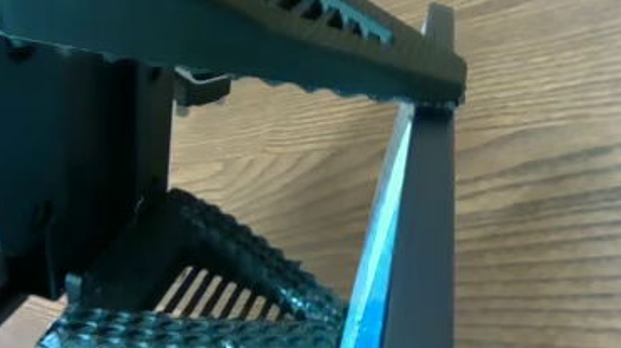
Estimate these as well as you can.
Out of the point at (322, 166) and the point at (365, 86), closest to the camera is the point at (365, 86).
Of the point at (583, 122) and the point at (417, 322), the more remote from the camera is the point at (583, 122).
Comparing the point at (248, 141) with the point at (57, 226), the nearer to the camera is the point at (57, 226).
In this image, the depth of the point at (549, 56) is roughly 27.2 centimeters.
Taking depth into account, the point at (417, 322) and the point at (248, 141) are 38.6 centimeters apart.
